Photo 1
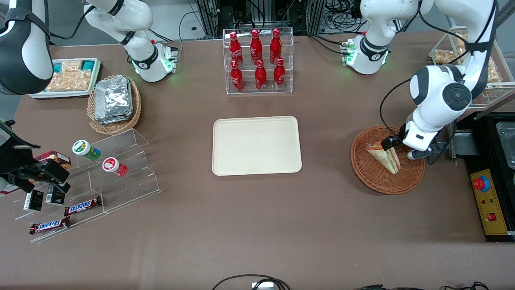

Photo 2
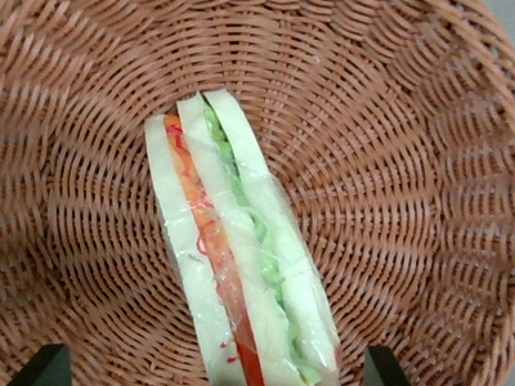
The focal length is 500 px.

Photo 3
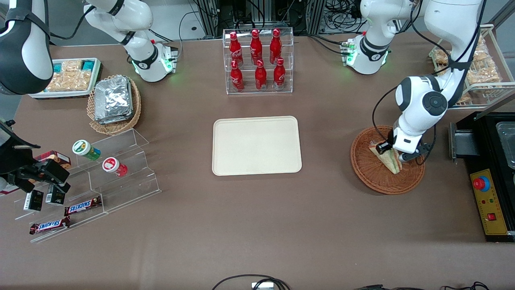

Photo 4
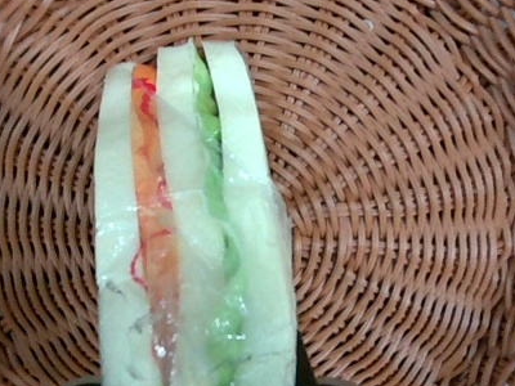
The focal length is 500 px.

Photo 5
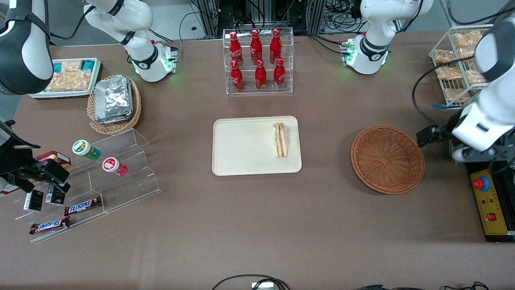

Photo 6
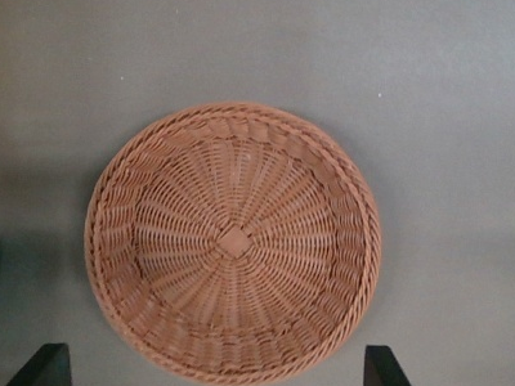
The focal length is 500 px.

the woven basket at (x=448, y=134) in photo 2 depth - 9.9 inches.
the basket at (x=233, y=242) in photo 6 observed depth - 21.0 inches.
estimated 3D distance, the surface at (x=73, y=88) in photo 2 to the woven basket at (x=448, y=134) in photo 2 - 7.7 inches.
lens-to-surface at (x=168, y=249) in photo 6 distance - 21.2 inches.
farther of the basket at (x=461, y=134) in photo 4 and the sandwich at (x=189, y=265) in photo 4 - The basket.
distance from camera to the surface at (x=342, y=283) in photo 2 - 10.8 inches.
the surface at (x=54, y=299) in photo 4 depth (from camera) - 7.9 inches.
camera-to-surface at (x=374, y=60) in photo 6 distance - 20.1 inches.
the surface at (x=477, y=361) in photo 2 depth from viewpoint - 9.5 inches.
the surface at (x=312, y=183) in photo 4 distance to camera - 7.6 inches.
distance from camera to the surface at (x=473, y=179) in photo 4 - 7.4 inches.
